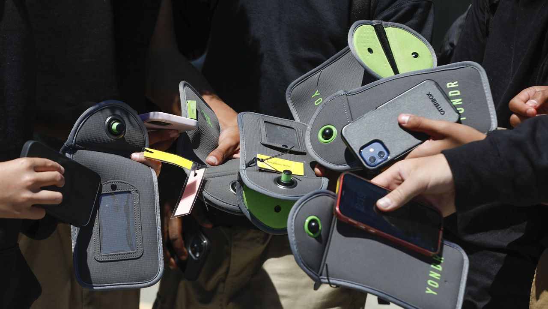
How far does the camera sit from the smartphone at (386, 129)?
The smartphone at (386, 129) sits about 73.4 centimeters away.
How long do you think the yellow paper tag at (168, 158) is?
Best guess, 6.1 centimeters.
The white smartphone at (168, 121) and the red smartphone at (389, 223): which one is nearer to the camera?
Going with the red smartphone.
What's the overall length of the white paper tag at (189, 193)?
It measures roughly 6.9 centimeters.
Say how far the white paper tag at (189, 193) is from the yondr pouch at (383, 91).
~26.0 centimeters
